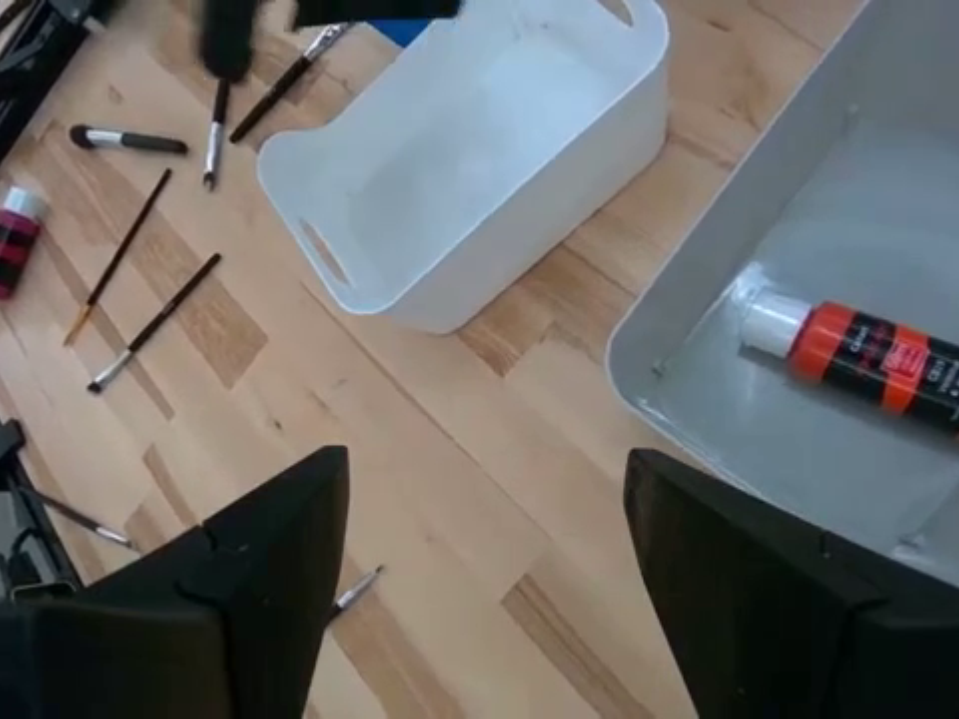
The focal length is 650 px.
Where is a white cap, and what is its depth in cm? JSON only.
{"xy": [776, 312], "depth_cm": 28.3}
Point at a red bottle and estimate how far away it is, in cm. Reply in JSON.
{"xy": [932, 380], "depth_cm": 24.8}
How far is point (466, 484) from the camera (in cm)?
35.8
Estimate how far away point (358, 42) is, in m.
0.462
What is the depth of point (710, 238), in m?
0.272
